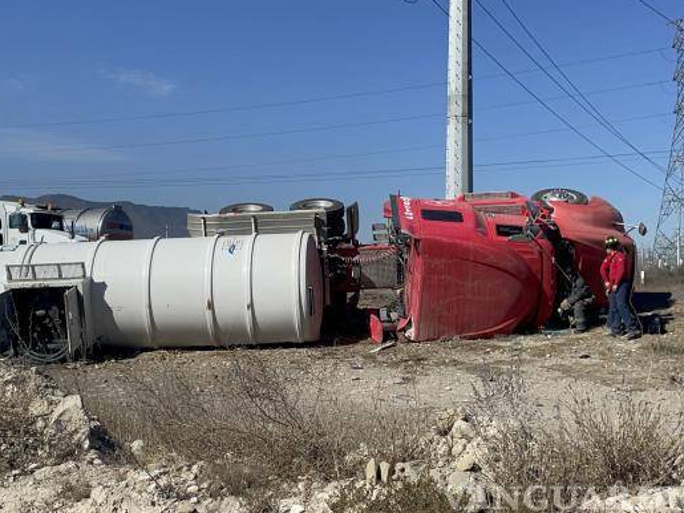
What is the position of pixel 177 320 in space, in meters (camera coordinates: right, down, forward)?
(-2.58, 1.01, 12.48)

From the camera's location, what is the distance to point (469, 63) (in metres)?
18.2

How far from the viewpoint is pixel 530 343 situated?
1206cm

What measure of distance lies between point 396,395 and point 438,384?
2.62 feet

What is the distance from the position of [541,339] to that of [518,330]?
67cm

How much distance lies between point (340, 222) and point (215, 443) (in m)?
9.45

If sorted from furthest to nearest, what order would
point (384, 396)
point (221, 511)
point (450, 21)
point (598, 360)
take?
1. point (450, 21)
2. point (598, 360)
3. point (384, 396)
4. point (221, 511)

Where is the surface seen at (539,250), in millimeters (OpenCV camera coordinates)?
(3033, -89, 12764)

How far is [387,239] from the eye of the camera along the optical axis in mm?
14159

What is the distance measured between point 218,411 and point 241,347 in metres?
6.11

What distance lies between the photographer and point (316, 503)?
4.70 meters

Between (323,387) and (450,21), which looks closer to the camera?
(323,387)

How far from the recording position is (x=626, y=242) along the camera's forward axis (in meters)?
13.6

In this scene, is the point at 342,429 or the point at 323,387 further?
the point at 323,387

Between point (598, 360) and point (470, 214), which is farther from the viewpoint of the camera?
point (470, 214)

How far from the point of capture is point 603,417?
5.28 meters

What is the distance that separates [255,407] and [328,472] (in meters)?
1.39

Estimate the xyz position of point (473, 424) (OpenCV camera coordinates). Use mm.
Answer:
(897, 1154, 5627)

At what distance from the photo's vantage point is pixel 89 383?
1010 cm

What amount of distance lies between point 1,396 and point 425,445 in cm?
360

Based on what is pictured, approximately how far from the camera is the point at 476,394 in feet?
19.9

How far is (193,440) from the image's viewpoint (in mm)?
5803

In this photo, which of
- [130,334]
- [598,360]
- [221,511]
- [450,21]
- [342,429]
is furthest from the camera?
[450,21]
